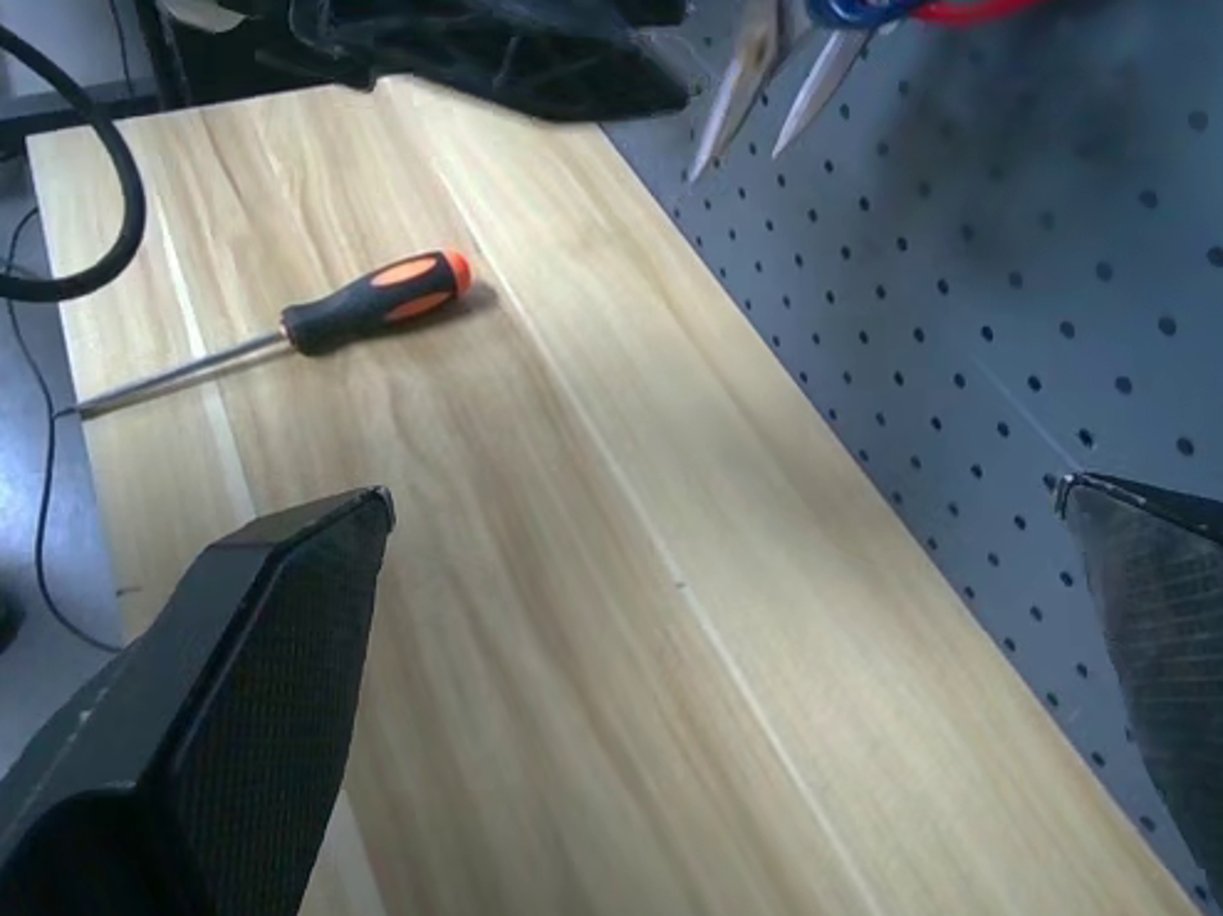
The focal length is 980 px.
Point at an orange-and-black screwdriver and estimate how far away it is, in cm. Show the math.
Location: (407, 290)
Endpoints: (85, 415), (470, 265)
Span in the image = sqrt((470 - 85)**2 + (415 - 265)**2) = 413 px
Actual span ~ 17.3 cm
Distance from the camera = focal length * actual span / span in the image = 980 * 17.3 / 413 = 41.1 cm
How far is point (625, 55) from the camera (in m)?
0.200
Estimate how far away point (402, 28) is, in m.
0.204
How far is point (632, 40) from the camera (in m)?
0.201
